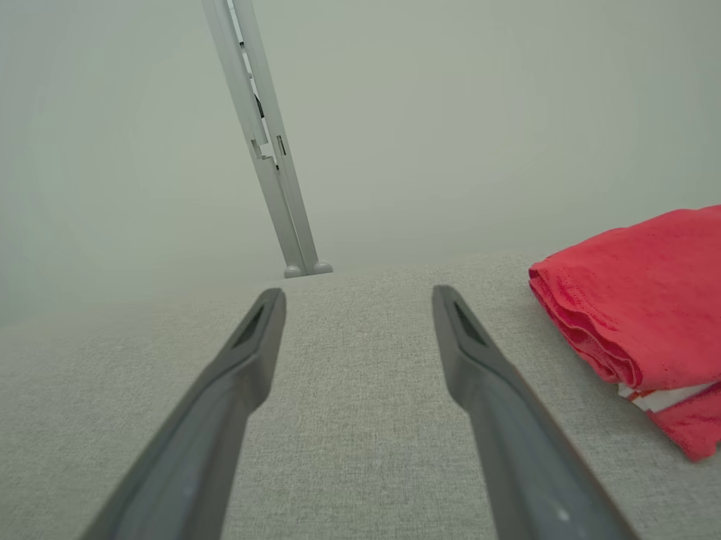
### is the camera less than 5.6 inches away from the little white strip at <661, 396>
no

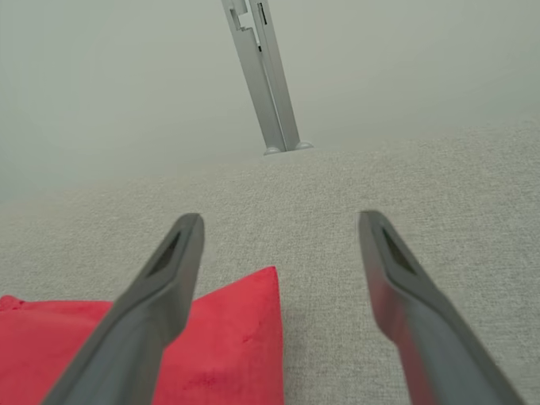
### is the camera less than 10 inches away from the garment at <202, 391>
yes

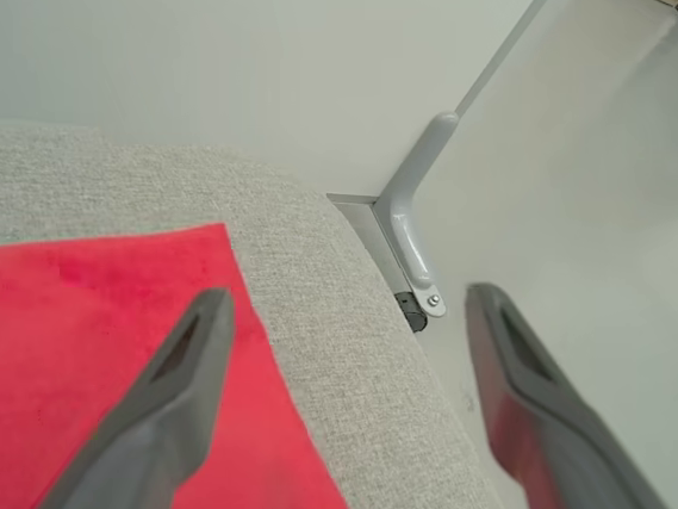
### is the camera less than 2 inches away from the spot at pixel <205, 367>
no

